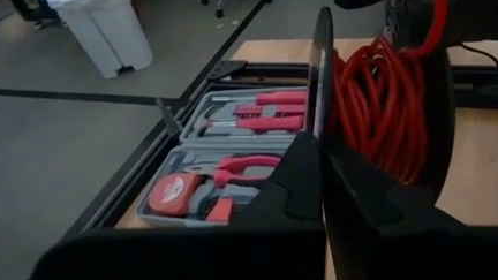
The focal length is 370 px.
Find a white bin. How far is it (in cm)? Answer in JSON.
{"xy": [92, 4], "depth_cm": 222.4}
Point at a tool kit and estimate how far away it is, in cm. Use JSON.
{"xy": [250, 118], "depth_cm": 57.3}
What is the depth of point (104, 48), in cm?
245.9
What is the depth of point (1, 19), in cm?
431.4
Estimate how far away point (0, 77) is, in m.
3.019
